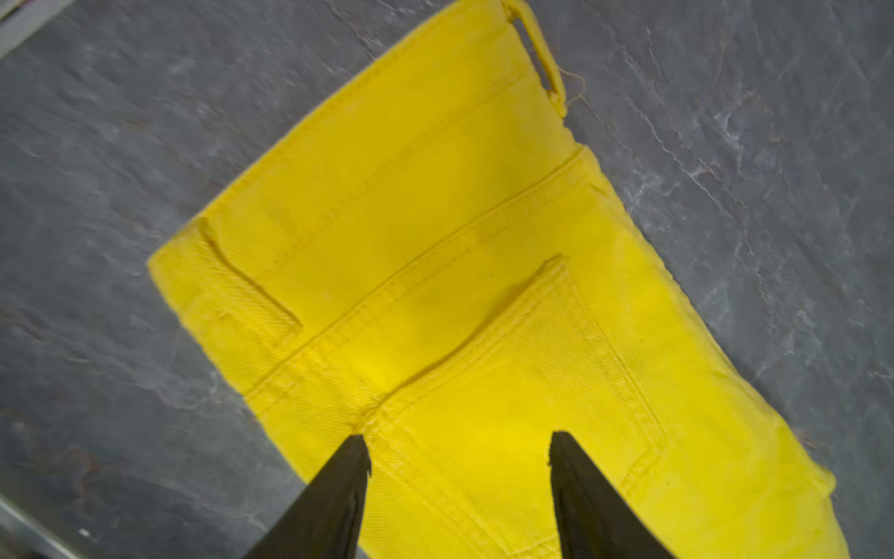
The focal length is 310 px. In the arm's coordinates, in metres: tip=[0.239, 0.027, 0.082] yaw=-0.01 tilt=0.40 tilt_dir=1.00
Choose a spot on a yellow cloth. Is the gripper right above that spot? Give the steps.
Yellow cloth: at (426, 292)
Where the gripper would land: (422, 369)
Gap right in the image ~ 0.003 m
Gap up in the image ~ 0.035 m
Image right, in the arm's axes = (cos(yaw), sin(yaw)) = (cos(-0.01), sin(-0.01)) = (1.000, -0.010)
Image up, in the arm's axes = (-sin(yaw), cos(yaw)) = (0.010, 1.000)
Move = gap right * image right + gap up * image up = 0.003 * (1.000, -0.010) + 0.035 * (0.010, 1.000) = (0.003, 0.035) m
Goal = tip + move = (0.239, 0.027) + (0.003, 0.035) = (0.242, 0.062) m
Length of the move = sqrt(0.003**2 + 0.035**2) = 0.035 m
Lined up (within 0.02 m)? 0.035 >= 0.02, so no
